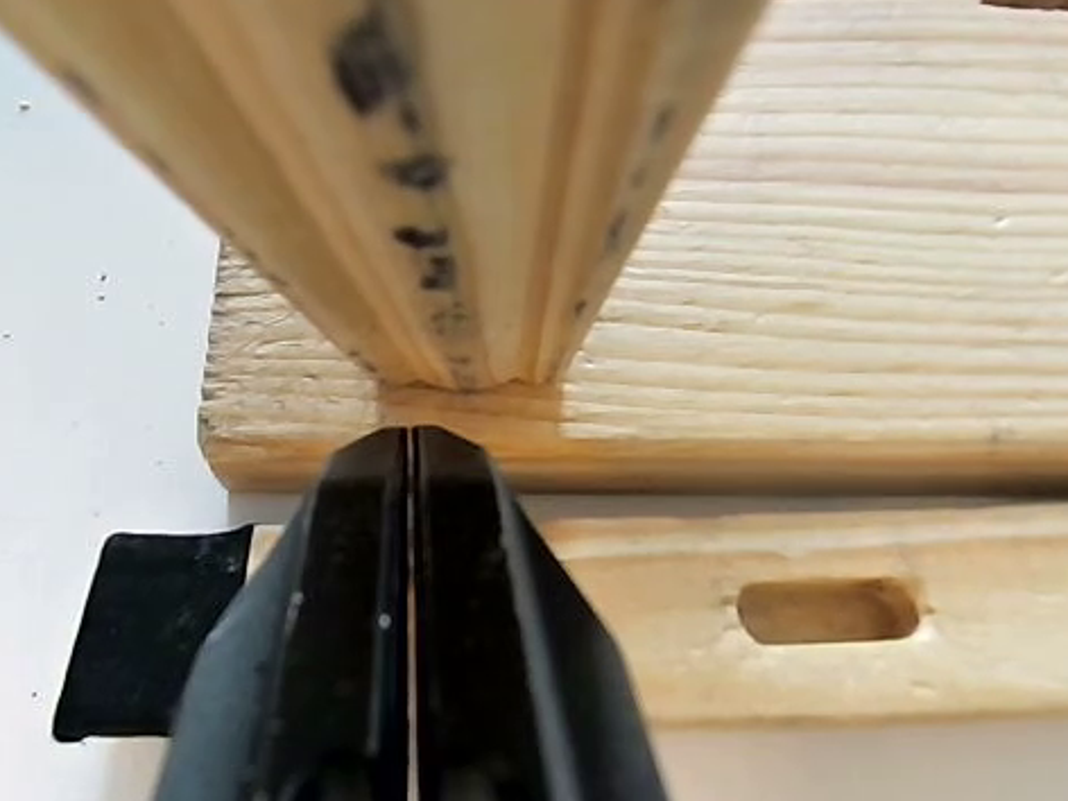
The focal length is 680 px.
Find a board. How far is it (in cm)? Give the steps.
Pixel: (994, 609)
Endpoints: (857, 512), (864, 720)
Size in pixels = √((864 − 857)² + (720 − 512)²) = 208 px
Real size ≈ 2.9 cm
Depth = focal length × real size / size in pixels = 680 × 2.9 / 208 = 9.5 cm
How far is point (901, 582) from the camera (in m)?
0.099
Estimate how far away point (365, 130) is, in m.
0.054
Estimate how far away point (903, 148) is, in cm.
12.3
